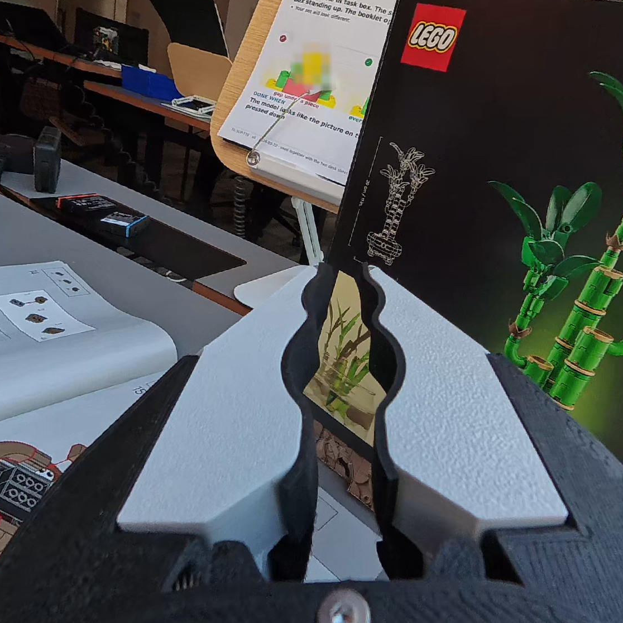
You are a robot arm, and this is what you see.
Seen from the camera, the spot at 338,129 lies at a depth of 36.9 centimetres.
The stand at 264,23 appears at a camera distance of 40.8 centimetres.
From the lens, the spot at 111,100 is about 225.3 centimetres away.
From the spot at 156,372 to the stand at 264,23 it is 32.0 centimetres.
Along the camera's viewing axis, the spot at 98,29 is 246.4 centimetres out.
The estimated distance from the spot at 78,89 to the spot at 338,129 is 238.3 centimetres.
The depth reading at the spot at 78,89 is 225.8 centimetres.
